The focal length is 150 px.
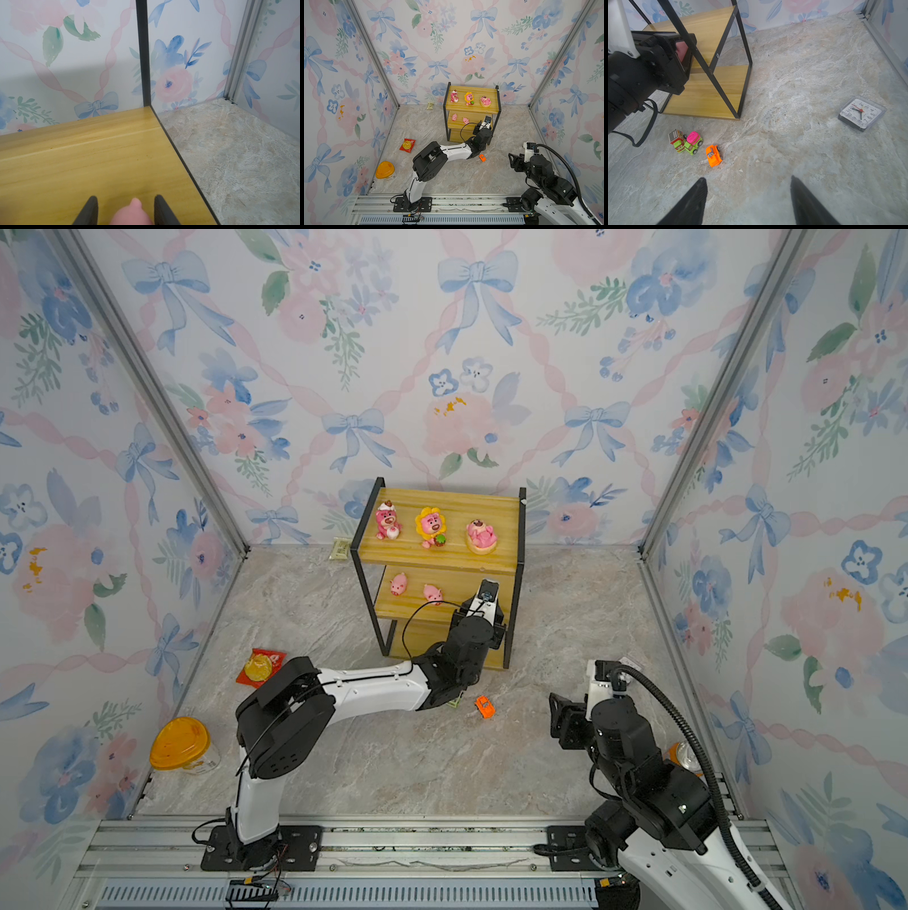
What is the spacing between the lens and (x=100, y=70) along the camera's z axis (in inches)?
16.00

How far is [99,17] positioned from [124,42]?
0.083 metres

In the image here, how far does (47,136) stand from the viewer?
17.6 centimetres

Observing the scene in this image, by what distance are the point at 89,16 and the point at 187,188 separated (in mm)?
395

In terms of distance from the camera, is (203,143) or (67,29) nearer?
(67,29)

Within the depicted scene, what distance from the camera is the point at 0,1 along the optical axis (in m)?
0.263

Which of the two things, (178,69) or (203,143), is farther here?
(178,69)

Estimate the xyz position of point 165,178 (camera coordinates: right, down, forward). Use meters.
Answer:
(0.013, 0.055, 0.130)

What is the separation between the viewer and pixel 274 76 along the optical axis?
50.7 cm

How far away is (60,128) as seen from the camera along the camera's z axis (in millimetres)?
190

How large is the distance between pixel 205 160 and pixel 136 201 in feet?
1.026

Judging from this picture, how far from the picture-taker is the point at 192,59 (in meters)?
0.516

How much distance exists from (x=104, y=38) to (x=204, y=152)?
37.5 centimetres

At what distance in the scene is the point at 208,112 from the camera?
1.728 feet

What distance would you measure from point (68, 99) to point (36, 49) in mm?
141

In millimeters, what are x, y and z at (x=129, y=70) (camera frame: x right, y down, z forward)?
(-66, -118, 442)

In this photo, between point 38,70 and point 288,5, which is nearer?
point 38,70

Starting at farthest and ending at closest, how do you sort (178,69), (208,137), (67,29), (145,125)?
(178,69) > (208,137) > (67,29) > (145,125)

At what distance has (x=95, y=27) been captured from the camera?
1.172 ft

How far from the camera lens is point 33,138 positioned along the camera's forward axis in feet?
0.568

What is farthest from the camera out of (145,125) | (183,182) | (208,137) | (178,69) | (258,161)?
(178,69)

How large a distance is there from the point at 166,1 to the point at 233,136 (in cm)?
37.9

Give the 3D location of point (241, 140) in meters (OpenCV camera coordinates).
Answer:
(0.229, 0.070, 0.419)
